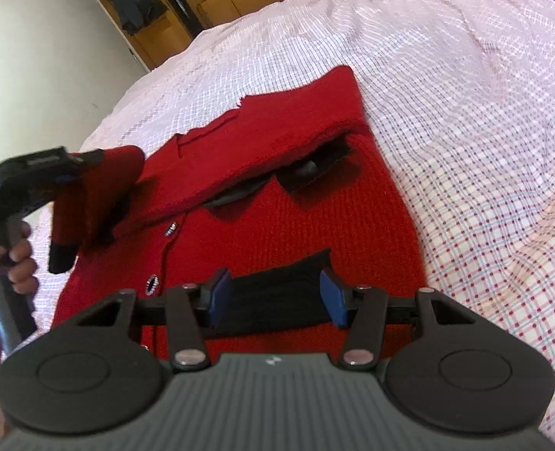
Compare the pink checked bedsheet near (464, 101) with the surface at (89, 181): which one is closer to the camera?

pink checked bedsheet near (464, 101)

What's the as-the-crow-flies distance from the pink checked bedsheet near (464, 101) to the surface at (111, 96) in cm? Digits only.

287.0

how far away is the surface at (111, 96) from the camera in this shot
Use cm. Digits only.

218.7

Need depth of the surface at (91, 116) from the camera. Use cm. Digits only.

195.0

